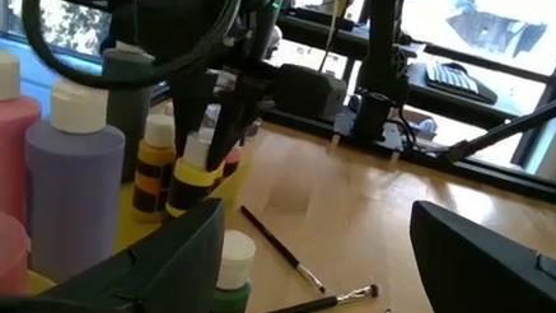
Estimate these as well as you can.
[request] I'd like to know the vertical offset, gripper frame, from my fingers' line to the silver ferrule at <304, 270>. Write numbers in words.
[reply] down by eighteen centimetres
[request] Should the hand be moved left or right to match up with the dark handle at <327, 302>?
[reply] right
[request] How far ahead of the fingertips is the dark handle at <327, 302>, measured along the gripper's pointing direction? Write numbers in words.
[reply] eighteen centimetres
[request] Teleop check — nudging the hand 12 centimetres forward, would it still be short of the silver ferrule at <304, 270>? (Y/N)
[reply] Y
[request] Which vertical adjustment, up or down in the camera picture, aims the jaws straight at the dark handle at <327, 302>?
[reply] down
